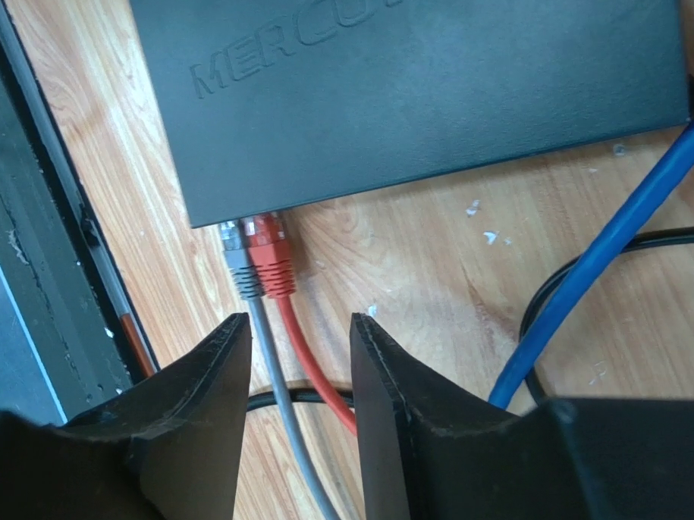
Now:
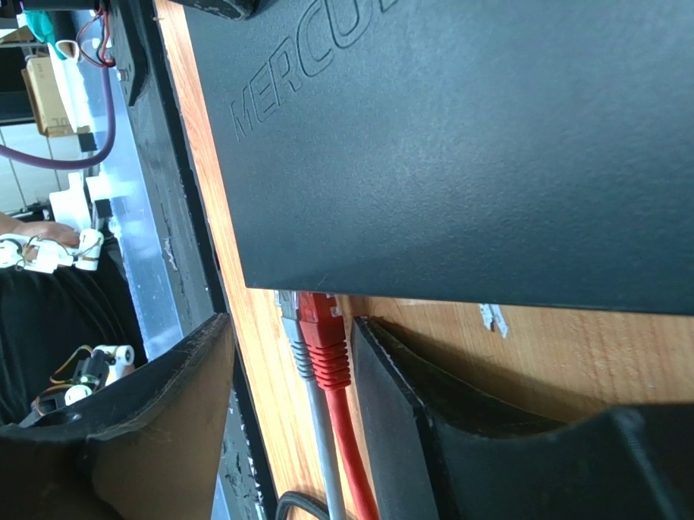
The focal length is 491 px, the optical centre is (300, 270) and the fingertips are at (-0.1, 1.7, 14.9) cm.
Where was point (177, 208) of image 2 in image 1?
[28, 190]
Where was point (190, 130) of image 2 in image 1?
[53, 91]
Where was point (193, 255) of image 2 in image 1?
[55, 237]
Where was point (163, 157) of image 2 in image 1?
[2, 140]
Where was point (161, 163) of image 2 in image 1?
[0, 149]
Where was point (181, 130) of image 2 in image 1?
[27, 100]
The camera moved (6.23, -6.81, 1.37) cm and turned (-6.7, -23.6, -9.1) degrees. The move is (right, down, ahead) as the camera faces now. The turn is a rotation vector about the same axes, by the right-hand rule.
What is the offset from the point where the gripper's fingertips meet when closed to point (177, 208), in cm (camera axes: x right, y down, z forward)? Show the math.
Match in image 1: (28, 190)
Lens distortion: small
With the camera's turn undone = (28, 190) rotated by (6.7, 23.6, 9.1) degrees = (267, 119)
Shift in x = 267 - 177 = 90 px
Pixels from centre = 267 - 300 = -33 px
Depth = (focal length · move right - pixels from centre · move ahead) / shift = (491 · 6.23 - (-33) · 1.37) / 90 = (3058.93 - (-45.21)) / 90 = 3104.14 / 90 = 34.5 cm
Right of the camera = (x - centre x) · depth / focal length = (177 - 300) · 34.5 / 491 = -8.6 cm
Down from the camera = (y - centre y) · depth / focal length = (208 - 270) · 34.5 / 491 = -4.4 cm
From the fingertips = (right, down, depth) - fingertips = (-8.6, -4.4, 34.5) - (-0.1, 1.7, 14.9) = (-8.5, -6.1, 19.6) cm
Would the fingertips close on that exact spot? no
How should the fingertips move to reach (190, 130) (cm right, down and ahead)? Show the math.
Match in image 1: (53, 91)
Lens distortion: small
With the camera's turn undone = (53, 91) rotated by (6.7, 23.6, 9.1) degrees = (300, 24)
Shift in x = 300 - 190 = 110 px
Pixels from centre = 300 - 300 = 0 px
Depth = (focal length · move right - pixels from centre · move ahead) / shift = (491 · 6.23 - 0 · 1.37) / 110 = (3058.93 - 0) / 110 = 3058.93 / 110 = 27.8 cm
Right of the camera = (x - centre x) · depth / focal length = (190 - 300) · 27.8 / 491 = -6.2 cm
Down from the camera = (y - centre y) · depth / focal length = (130 - 270) · 27.8 / 491 = -7.9 cm
From the fingertips = (right, down, depth) - fingertips = (-6.2, -7.9, 27.8) - (-0.1, 1.7, 14.9) = (-6.1, -9.6, 12.9) cm
Would the fingertips close on that exact spot? no
